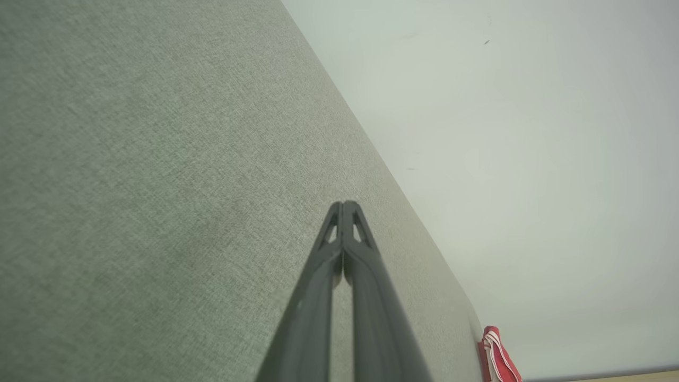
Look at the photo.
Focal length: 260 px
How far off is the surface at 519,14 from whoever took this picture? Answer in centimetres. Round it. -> 45 cm
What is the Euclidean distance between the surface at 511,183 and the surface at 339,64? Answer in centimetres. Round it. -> 50 cm
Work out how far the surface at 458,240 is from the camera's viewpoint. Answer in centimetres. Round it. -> 74 cm
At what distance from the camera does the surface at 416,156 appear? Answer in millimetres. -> 627 mm
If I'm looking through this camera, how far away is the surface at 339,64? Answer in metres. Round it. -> 0.54 m
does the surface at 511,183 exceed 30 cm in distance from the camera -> yes
